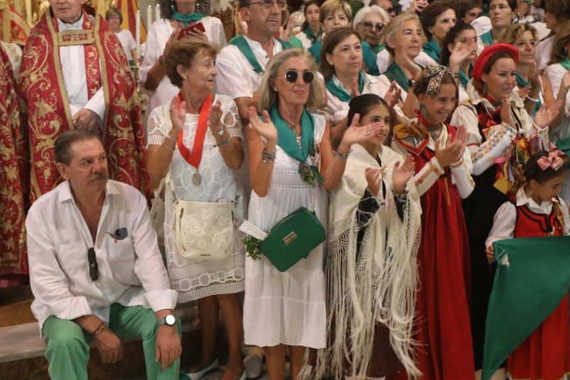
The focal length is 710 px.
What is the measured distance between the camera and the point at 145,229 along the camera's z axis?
317cm

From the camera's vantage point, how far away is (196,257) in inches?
125

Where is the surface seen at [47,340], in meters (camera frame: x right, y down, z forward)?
(-0.95, 0.60, 2.90)

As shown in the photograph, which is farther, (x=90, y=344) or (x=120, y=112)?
(x=120, y=112)

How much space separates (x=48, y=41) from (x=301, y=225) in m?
1.87

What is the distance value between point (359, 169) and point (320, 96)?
1.24ft

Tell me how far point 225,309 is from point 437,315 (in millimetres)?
1018

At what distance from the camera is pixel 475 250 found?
3.58 meters

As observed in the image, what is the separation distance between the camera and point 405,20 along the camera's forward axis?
12.8 feet

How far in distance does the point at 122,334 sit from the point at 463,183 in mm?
1714

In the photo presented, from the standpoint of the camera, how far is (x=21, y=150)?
13.2ft

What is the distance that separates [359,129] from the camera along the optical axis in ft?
9.54

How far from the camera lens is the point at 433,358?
11.2ft

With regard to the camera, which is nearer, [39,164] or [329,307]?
[329,307]

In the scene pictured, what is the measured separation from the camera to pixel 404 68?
3.99 meters

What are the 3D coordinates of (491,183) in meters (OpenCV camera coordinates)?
(1.05, -0.03, 3.55)

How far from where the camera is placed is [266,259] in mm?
3145

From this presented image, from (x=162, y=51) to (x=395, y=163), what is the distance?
1.65 m

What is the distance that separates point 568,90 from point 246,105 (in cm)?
195

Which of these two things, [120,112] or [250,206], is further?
[120,112]

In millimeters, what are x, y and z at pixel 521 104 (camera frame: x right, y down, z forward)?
(1257, -456, 3693)
